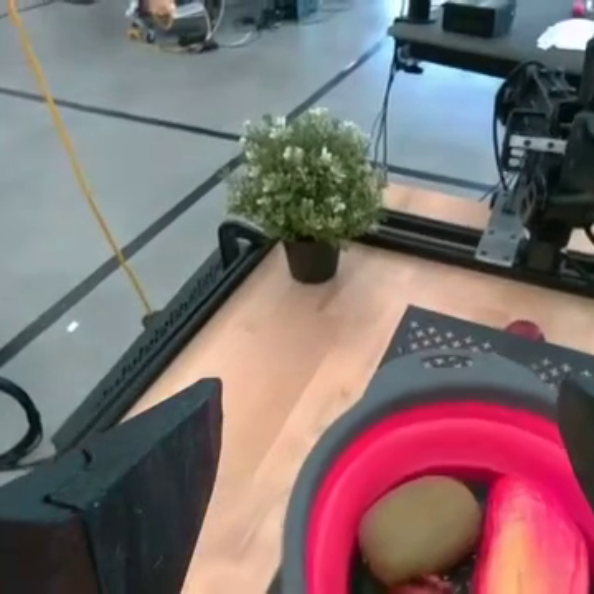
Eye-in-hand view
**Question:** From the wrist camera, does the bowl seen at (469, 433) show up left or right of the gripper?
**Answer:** Pretty sure it's right.

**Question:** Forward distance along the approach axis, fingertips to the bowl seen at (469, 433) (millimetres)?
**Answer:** 183 millimetres.

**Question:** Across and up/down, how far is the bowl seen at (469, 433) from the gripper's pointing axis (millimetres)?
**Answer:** Go 68 millimetres to the right and 131 millimetres down.

